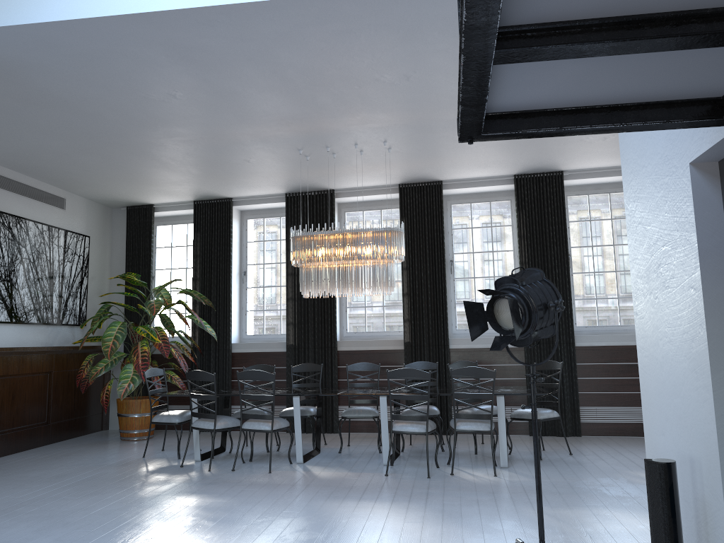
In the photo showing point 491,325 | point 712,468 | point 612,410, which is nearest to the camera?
point 712,468

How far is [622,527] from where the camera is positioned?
13.0 feet

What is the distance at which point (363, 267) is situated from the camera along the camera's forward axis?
6875 millimetres

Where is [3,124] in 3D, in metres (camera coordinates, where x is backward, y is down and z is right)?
(-5.93, -1.16, -3.39)

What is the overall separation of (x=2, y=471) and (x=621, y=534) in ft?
18.7

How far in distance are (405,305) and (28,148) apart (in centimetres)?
480

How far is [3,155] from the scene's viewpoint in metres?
6.91

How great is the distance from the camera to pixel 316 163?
7.47m

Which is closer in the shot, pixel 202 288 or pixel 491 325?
pixel 491 325

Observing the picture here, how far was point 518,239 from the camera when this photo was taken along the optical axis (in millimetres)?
8049

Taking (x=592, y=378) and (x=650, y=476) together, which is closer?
(x=650, y=476)

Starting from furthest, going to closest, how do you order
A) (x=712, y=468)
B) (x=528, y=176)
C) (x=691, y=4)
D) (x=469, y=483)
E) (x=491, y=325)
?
(x=528, y=176)
(x=469, y=483)
(x=491, y=325)
(x=712, y=468)
(x=691, y=4)

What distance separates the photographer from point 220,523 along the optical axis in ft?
14.0

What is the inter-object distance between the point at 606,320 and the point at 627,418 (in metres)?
1.24

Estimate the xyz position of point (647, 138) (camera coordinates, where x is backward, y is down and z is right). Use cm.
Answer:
(-310, -53, 141)

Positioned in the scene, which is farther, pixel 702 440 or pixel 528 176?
pixel 528 176

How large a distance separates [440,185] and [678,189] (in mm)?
5760

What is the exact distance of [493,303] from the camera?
10.5 feet

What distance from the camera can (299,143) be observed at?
21.9ft

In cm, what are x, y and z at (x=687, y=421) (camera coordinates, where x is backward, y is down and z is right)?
(-273, 76, 142)

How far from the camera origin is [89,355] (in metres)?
8.20

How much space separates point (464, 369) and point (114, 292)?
238 inches

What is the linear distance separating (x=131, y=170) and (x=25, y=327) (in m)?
2.28
